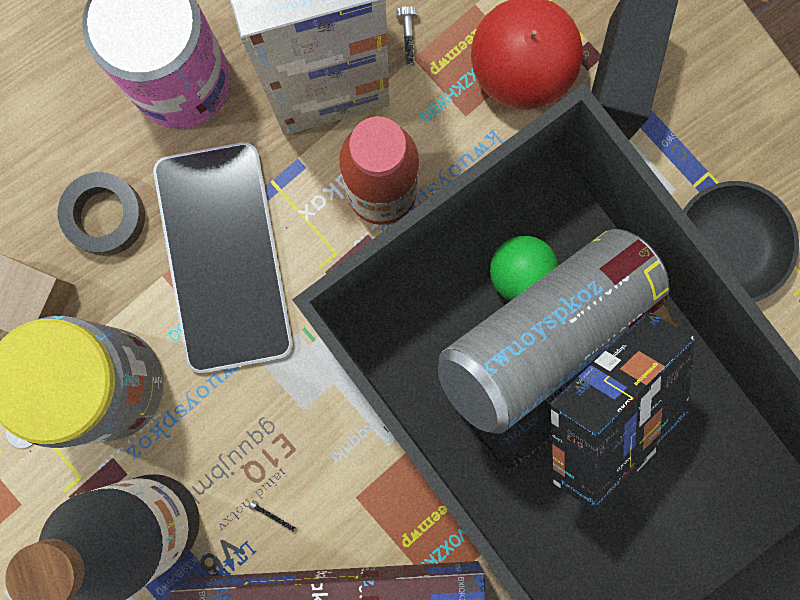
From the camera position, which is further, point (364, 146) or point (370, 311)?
point (370, 311)

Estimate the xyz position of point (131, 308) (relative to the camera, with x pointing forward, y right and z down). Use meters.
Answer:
(0.746, -0.174, 0.005)

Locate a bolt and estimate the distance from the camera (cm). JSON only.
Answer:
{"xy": [408, 33], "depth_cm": 75.1}

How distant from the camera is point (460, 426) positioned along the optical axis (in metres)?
0.736

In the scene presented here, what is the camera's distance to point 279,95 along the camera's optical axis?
662 mm

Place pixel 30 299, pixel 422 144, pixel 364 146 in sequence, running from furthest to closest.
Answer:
pixel 422 144 > pixel 30 299 > pixel 364 146

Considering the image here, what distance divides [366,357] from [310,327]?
41 mm

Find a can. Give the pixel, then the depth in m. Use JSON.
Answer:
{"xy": [552, 330], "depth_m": 0.600}

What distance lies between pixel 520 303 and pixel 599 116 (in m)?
0.115

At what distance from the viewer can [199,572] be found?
2.401 ft

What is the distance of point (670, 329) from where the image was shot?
62.5cm

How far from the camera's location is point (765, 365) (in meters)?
0.659

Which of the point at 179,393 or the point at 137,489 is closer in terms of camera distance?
the point at 137,489

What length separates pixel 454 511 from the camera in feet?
2.022

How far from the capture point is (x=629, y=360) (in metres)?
0.614

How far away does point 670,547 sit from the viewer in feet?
2.395

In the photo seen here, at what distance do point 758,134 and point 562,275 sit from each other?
0.220 metres

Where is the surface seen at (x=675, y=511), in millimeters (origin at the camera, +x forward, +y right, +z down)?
(732, 175, 134)

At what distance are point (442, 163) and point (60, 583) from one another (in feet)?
1.222
